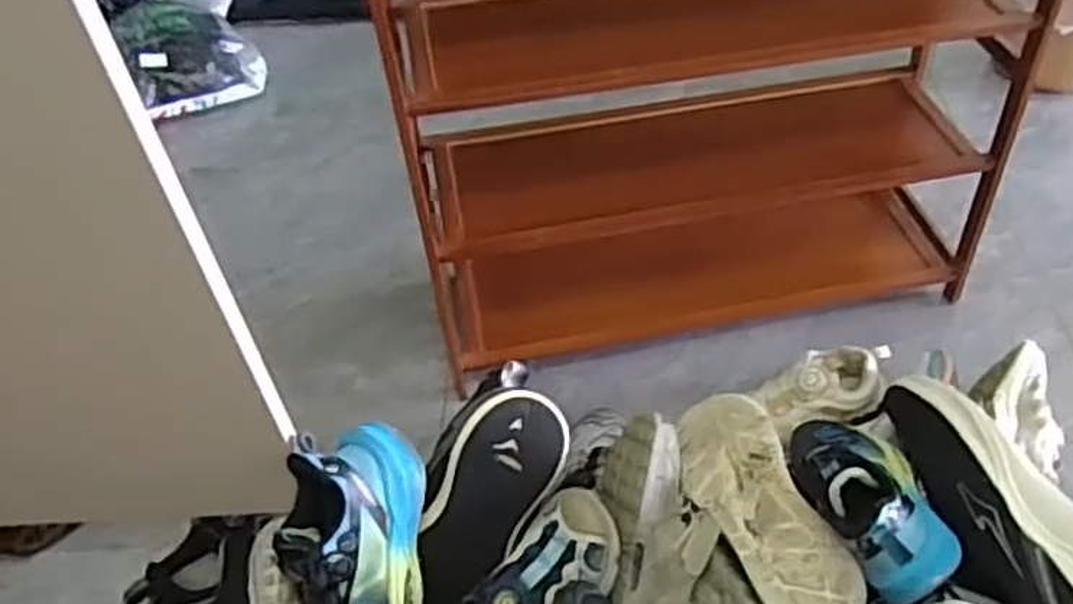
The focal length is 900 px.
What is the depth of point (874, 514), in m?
0.81
